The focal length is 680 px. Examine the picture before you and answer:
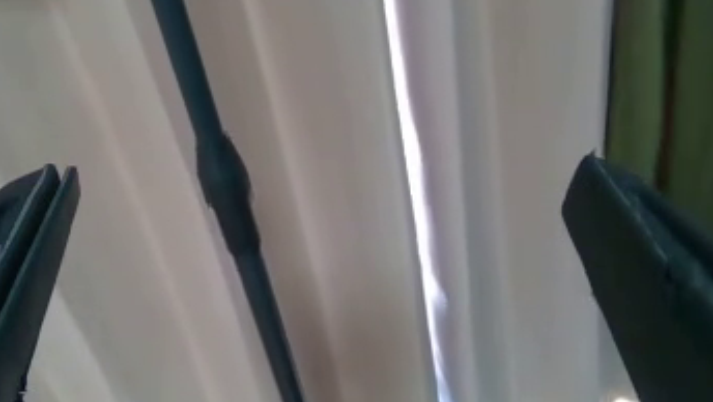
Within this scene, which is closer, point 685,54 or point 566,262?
point 685,54

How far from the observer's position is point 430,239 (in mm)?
763

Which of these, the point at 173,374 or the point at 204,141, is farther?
the point at 173,374

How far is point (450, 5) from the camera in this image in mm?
584

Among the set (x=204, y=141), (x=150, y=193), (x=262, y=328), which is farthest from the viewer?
(x=150, y=193)

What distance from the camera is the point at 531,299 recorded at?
889 mm

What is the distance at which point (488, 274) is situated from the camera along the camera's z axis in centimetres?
84.1

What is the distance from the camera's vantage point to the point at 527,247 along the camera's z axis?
2.742ft

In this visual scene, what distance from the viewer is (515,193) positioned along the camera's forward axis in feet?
2.58

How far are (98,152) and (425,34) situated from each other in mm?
322

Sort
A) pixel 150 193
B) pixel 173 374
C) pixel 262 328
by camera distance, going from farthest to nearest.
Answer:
pixel 173 374, pixel 150 193, pixel 262 328

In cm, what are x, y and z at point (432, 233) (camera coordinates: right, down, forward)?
(7.9, 3.5, 75.8)

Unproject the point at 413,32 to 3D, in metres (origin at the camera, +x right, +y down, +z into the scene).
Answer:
(0.047, -0.146, 0.604)

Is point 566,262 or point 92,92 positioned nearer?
point 92,92

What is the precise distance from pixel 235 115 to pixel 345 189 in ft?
0.49

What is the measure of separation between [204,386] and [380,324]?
25.2 cm

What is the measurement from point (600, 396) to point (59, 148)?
31.53 inches

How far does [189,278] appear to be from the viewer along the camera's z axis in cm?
75.1

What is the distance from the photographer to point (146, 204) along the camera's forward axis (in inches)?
27.16

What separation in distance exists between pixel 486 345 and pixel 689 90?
41.2cm

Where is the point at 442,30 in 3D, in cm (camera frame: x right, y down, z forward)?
(7.1, -14.6, 59.9)

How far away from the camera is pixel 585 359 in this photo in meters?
0.95

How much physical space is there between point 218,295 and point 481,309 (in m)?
0.33
